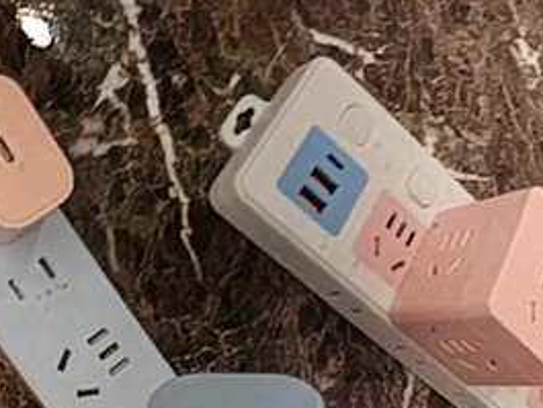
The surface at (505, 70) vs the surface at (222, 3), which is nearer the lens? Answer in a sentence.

The surface at (222, 3) is nearer the lens.

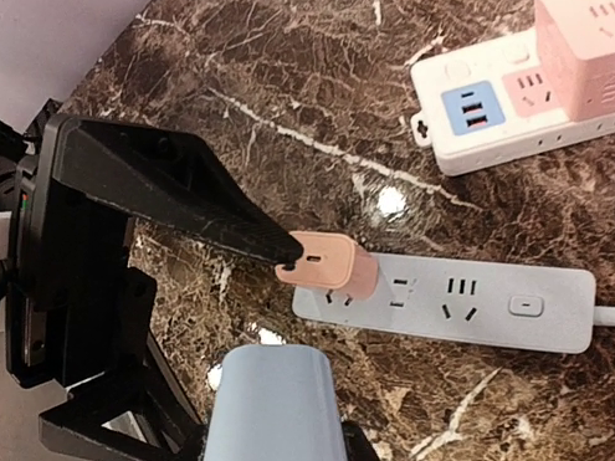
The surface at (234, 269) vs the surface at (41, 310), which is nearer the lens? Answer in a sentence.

The surface at (41, 310) is nearer the lens.

